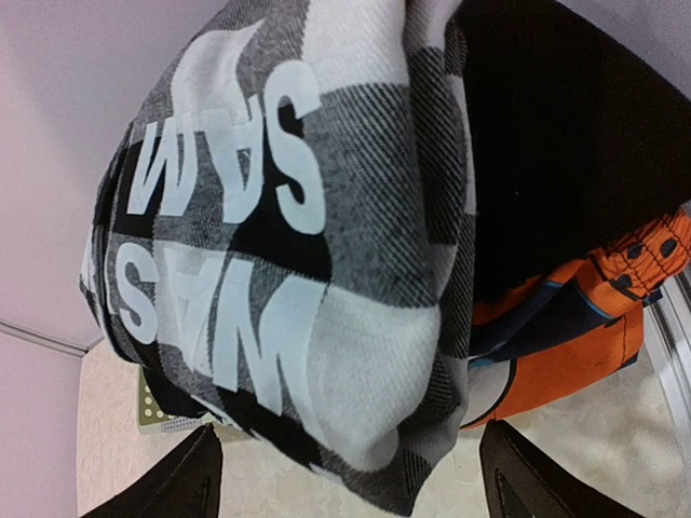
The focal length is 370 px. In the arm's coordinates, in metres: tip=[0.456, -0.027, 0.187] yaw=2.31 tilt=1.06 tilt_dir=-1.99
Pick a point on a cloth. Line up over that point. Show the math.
Cloth: pixel (279, 254)
Going straight down, the gripper lands at: (351, 447)
Offset right in the picture ≈ 0.008 m (as if seen from straight overhead; perspective puts the point's pixel left of the landing spot)
Offset up in the picture ≈ 0.041 m
Picture right, in the arm's axes = (cos(yaw), sin(yaw)) = (cos(2.31), sin(2.31)) = (-0.674, 0.739)
Picture up, in the arm's axes = (-sin(yaw), cos(yaw)) = (-0.739, -0.674)
Move = offset right · picture right + offset up · picture up = 0.008 · (-0.674, 0.739) + 0.041 · (-0.739, -0.674) = (-0.036, -0.022) m
Target = tip + move = (0.456, -0.027) + (-0.036, -0.022) = (0.420, -0.049) m
Length of the move = √((-0.036)² + (-0.022)²) = 0.042 m
Already lined up (within 0.02 m)? 0.042 ≥ 0.02, so no
